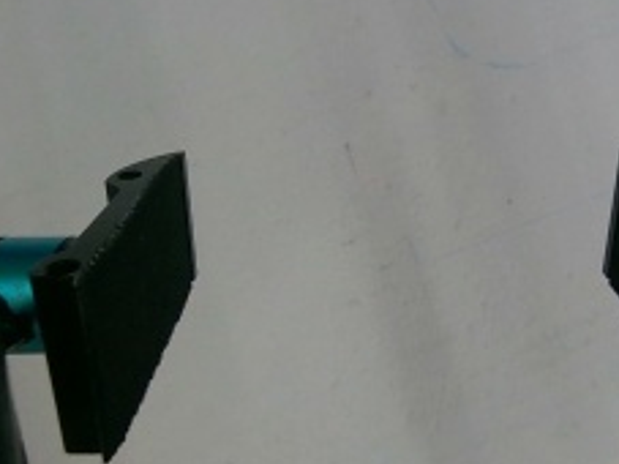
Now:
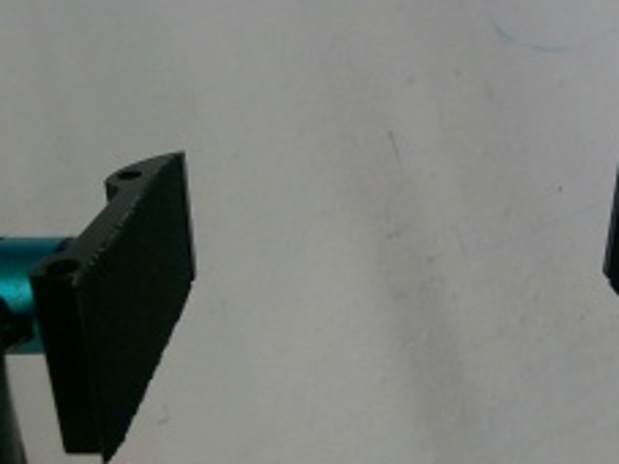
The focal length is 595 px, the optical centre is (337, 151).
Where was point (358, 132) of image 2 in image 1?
[316, 143]
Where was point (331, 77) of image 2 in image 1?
[290, 89]
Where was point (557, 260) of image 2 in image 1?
[505, 270]
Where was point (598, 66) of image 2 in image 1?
[549, 83]
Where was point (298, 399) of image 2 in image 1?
[252, 402]
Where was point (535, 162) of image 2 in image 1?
[487, 175]
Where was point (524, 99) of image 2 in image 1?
[478, 114]
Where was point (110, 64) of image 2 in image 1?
[73, 72]
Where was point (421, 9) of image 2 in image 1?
[379, 24]
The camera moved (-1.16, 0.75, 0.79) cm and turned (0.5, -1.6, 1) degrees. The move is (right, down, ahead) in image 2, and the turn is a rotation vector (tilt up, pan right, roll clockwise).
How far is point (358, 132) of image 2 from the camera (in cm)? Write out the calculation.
Same point in image 1: (316, 143)
Lens distortion: small
Without the rotation = (316, 143) rotated by (-0.5, 1.6, -1) degrees = (333, 148)
Shift in x = 333 − 358 = -25 px
Pixels from centre = 333 − 337 = -4 px
Depth = (focal length × move right − pixels from centre × move ahead) ÷ shift = (595 × (-1.16) − (-4) × 0.79) ÷ (-25) = (-690.2 − (-3.16)) ÷ (-25) = -687.04 ÷ (-25) = 27.5 cm
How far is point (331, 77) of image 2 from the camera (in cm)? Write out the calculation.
Same point in image 1: (290, 89)
Lens distortion: small
Without the rotation = (290, 89) rotated by (-0.5, 1.6, -1) degrees = (306, 95)
Shift in x = 306 − 331 = -25 px
Pixels from centre = 306 − 337 = -31 px
Depth = (focal length × move right − pixels from centre × move ahead) ÷ shift = (595 × (-1.16) − (-31) × 0.79) ÷ (-25) = (-690.2 − (-24.49)) ÷ (-25) = -665.71 ÷ (-25) = 26.6 cm
